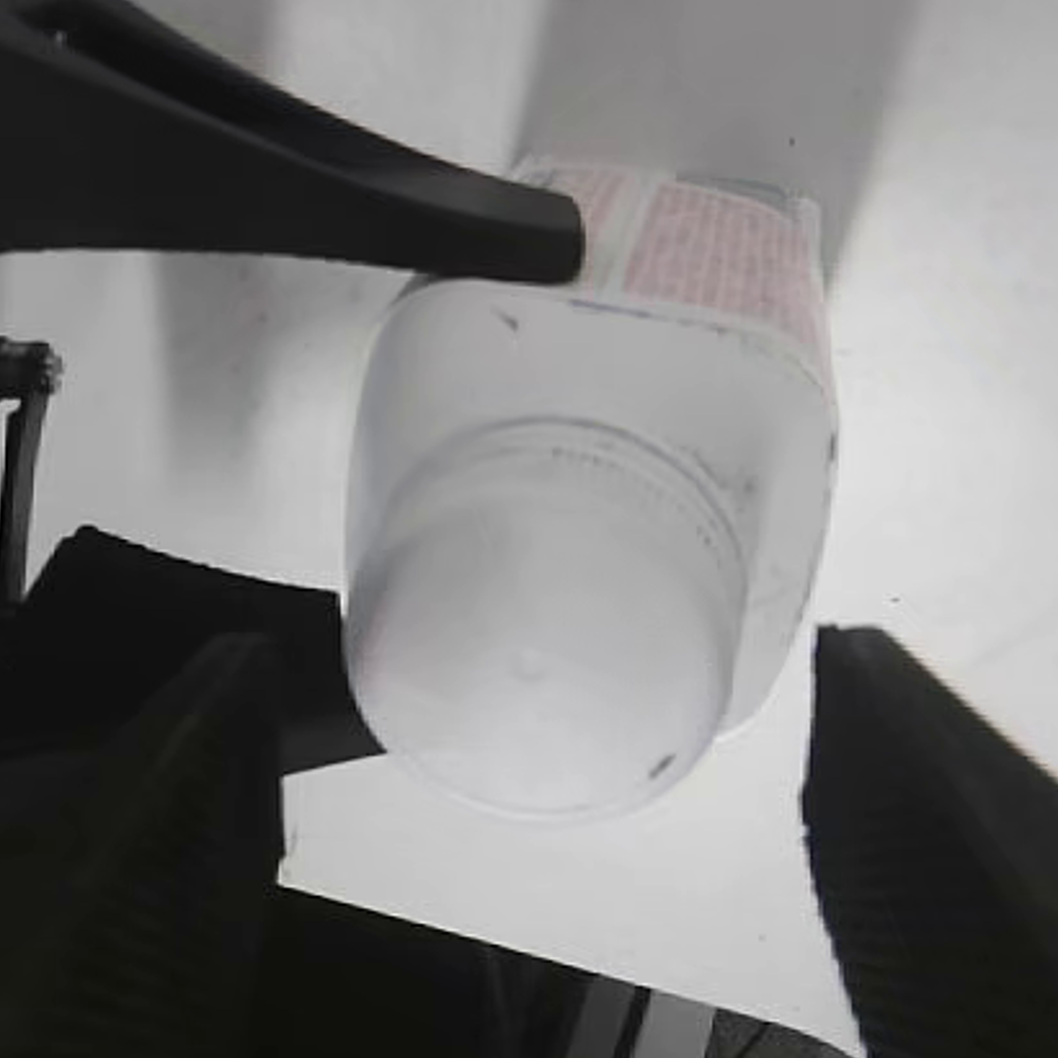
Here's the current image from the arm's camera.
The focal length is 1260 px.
The width across the cap works out to 3.9 centimeters.
Relative to the camera, the cap sits at a depth of 11.9 centimeters.
